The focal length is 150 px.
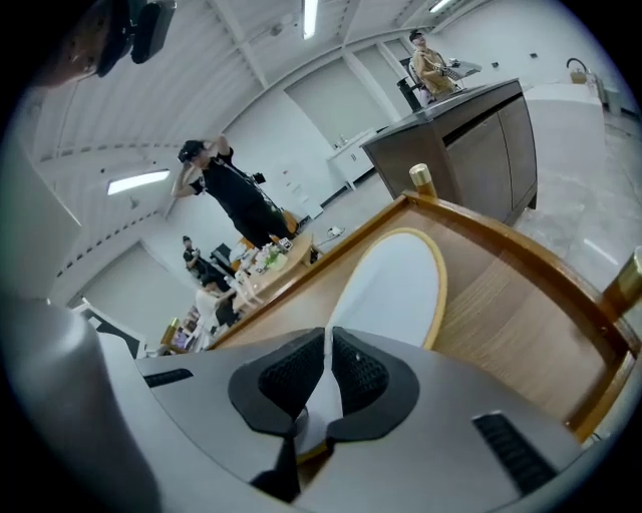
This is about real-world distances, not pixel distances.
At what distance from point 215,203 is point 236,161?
1012 mm

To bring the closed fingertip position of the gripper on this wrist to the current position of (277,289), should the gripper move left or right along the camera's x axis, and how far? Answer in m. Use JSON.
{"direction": "left", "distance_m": 0.363}

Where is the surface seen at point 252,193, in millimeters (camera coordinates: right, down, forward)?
(-636, -507, 1114)

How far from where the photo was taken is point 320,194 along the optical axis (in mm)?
3040

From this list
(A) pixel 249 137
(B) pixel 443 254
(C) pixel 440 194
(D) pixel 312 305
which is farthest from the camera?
(A) pixel 249 137

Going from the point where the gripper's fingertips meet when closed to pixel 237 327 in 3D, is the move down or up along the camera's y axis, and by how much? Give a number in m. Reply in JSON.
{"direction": "down", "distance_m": 0.102}

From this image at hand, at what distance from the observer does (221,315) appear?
1770 mm

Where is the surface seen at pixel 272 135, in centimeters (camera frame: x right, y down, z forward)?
(-107.9, -225.7, 230.8)

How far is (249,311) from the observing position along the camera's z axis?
115.6 centimetres

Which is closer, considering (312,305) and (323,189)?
(312,305)

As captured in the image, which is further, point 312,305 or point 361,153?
point 361,153

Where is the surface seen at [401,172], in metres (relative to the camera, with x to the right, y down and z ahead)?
(0.283, -0.325, 0.519)

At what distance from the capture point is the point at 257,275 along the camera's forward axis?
124.2cm

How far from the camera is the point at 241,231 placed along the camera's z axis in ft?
3.923

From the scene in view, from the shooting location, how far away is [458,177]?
0.312m

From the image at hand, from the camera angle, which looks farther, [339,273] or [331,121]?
[331,121]

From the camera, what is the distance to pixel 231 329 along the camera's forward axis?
0.288 meters

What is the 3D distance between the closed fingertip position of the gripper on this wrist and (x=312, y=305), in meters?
0.097

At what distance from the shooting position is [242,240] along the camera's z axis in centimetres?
317.1

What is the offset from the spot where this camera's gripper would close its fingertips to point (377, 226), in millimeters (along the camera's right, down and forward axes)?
(77, -94, 106)

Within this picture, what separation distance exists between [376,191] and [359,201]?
0.287 metres

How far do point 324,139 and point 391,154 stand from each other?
2.782 meters

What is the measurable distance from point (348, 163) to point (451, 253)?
2.848 m

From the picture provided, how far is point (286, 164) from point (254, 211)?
2039 millimetres

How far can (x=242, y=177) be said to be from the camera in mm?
1054

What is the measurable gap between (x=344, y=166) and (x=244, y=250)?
2694 millimetres

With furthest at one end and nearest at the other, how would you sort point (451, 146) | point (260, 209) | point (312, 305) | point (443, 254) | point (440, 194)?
point (260, 209) > point (440, 194) > point (451, 146) > point (312, 305) > point (443, 254)
